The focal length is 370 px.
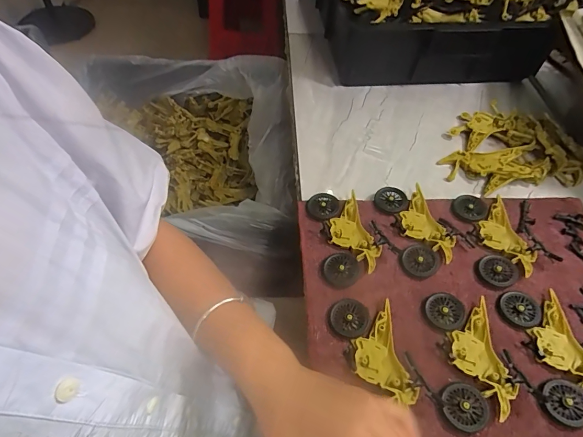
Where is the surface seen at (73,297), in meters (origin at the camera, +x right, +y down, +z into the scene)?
(-0.117, 0.042, 0.198)

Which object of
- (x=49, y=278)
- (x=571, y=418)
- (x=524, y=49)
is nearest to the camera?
(x=49, y=278)

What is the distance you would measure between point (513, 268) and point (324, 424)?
27.1 cm

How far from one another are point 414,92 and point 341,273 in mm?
353

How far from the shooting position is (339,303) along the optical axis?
360 mm

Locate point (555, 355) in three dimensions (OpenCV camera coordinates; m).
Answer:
(0.237, 0.123, 0.333)

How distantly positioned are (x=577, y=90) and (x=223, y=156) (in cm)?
63.5

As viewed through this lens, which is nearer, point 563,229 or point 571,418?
point 571,418

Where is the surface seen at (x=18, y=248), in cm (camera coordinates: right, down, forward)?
(-13.4, 1.4, 18.1)

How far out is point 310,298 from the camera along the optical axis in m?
0.369

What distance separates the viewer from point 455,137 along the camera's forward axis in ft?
1.693

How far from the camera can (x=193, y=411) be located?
1.049 feet

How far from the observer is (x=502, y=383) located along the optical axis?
0.316 metres

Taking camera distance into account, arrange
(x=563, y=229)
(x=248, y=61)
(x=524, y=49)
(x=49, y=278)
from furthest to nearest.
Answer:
1. (x=248, y=61)
2. (x=524, y=49)
3. (x=563, y=229)
4. (x=49, y=278)

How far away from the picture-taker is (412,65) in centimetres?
55.3

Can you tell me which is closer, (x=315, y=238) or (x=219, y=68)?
(x=315, y=238)

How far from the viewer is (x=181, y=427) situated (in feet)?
0.992

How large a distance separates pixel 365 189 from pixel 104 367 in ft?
1.115

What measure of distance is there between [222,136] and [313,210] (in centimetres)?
44.3

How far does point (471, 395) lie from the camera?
0.310 m

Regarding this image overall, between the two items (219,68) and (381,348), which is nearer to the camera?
(381,348)

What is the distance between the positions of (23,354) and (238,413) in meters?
0.253

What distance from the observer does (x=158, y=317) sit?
0.250 metres
